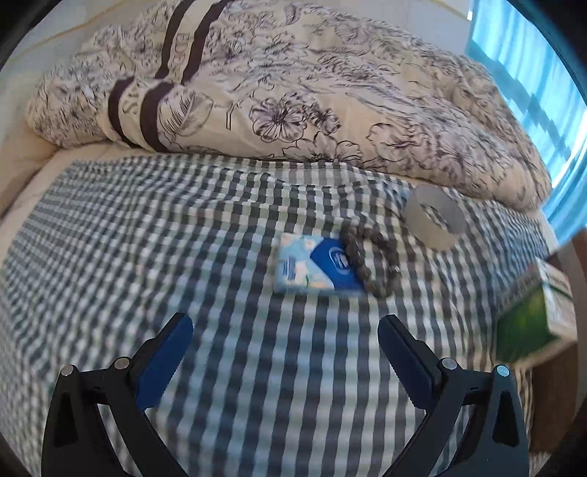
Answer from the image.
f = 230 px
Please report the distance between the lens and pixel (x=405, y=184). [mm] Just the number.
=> 270
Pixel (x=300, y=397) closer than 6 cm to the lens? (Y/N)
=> N.
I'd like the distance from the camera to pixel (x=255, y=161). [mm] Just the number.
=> 283
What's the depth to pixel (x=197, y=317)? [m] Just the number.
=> 0.169
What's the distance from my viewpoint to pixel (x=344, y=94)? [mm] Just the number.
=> 259
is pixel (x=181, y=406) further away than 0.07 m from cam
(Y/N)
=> Y.
